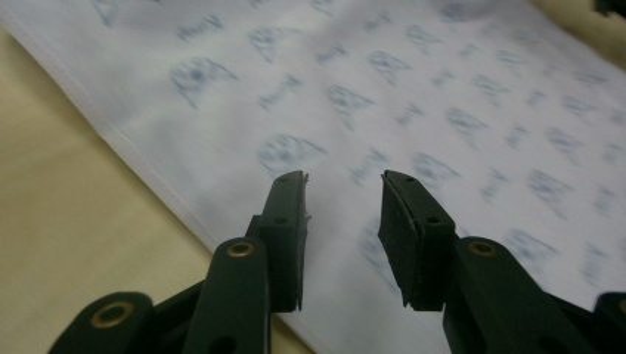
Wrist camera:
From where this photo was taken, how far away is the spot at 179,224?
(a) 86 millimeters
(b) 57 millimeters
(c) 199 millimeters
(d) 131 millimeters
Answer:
d
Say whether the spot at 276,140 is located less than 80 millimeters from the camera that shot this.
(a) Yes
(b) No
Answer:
b
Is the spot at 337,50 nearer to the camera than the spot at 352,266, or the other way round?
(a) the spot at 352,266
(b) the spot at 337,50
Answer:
a
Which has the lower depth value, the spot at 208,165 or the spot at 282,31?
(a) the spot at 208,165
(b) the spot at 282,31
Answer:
a
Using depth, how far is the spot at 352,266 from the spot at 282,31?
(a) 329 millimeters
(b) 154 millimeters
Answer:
b
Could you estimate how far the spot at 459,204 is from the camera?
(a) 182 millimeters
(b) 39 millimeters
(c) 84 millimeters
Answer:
a
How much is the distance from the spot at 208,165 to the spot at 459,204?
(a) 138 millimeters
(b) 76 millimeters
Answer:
a
